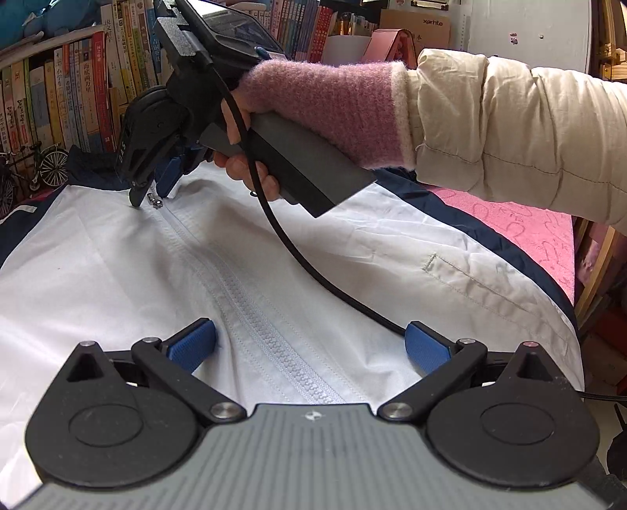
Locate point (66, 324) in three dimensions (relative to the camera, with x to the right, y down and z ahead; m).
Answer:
(-0.145, 0.041, 0.122)

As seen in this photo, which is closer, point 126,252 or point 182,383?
point 182,383

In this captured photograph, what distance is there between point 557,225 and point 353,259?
0.361 m

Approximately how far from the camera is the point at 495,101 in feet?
0.396

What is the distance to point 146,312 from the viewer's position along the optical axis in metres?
0.142

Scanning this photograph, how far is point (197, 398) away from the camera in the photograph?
2.54 inches

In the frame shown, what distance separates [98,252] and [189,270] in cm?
8.5

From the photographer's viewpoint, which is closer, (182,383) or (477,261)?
(182,383)

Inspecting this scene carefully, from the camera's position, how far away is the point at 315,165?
15.1 cm

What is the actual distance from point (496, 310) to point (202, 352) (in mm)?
179

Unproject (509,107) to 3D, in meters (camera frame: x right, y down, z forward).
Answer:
(0.107, -0.080, 0.118)

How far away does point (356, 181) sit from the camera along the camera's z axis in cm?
15.1

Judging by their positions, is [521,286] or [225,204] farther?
[225,204]

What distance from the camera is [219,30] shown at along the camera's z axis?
127 millimetres

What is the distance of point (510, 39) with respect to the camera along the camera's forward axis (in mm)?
412

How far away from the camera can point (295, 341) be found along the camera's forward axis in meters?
0.141

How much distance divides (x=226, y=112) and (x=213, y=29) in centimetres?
5.4

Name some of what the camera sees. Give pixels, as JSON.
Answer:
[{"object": "black cable", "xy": [313, 275]}]
